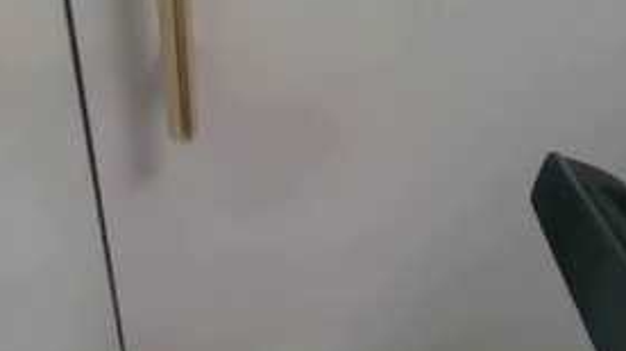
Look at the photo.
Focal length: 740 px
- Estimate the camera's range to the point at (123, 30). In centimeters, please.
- 25.1 cm.
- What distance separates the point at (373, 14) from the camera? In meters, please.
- 0.264 m.
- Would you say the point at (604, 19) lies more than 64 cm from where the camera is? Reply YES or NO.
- NO.
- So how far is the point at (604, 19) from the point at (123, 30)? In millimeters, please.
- 171 mm.
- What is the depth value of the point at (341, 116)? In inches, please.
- 11.5 in.
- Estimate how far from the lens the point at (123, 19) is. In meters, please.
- 0.248 m.
